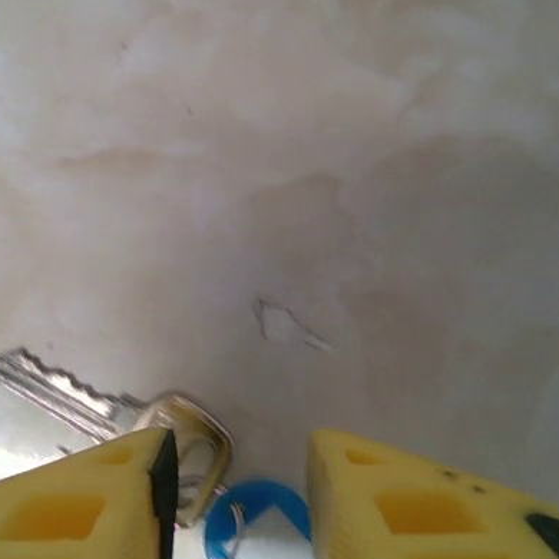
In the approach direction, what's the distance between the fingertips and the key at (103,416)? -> Approx. 20 mm.
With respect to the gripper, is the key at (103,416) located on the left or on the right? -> Left.
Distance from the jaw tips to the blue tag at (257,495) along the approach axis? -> Approx. 10 mm.
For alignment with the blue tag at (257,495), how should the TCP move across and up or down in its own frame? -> 3 mm to the right / 21 mm down.
